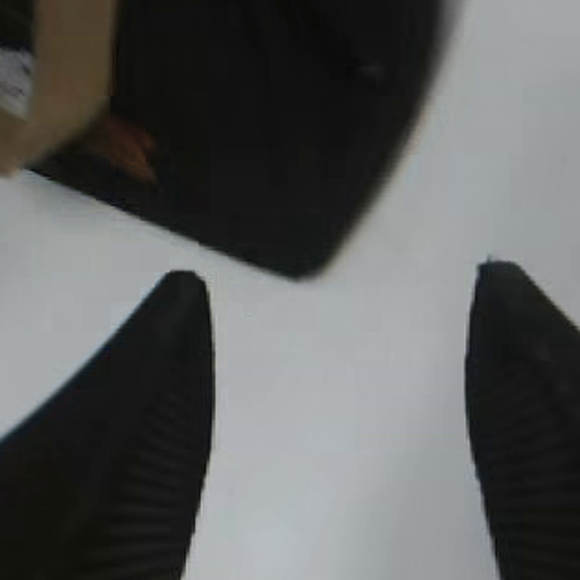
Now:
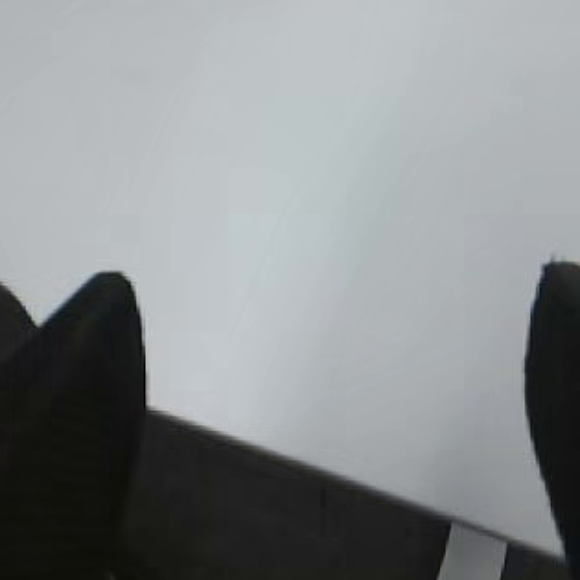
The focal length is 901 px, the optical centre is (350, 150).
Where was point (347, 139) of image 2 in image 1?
[418, 577]
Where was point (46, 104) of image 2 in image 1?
hidden
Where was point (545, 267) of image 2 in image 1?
on the gripper
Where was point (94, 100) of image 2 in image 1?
hidden
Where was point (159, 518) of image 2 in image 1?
out of view
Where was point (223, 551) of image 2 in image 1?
out of view
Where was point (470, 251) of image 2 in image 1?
out of view
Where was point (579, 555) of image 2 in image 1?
on the gripper
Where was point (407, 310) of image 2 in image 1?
out of view
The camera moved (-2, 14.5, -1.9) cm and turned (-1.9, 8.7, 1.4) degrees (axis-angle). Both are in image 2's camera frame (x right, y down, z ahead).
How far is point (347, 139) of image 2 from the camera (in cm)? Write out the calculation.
Same point in image 1: (418, 577)
Lens distortion: small
Without the rotation = (418, 577) rotated by (1.9, -8.7, -1.4) degrees = (291, 541)
Shift in y = 541 − 139 = 402 px
Pixels from centre = 541 − 150 = 391 px
Depth = (focal length × move down − pixels from centre × move ahead) / shift = (901 × 14.5 − 391 × (-1.9)) / 402 = (13064.5 − (-742.9)) / 402 = 13807.4 / 402 = 34.3 cm
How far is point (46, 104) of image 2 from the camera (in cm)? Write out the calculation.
Same point in image 1: hidden, so can't triangulate
Depth by eye ≈ 35.0 cm
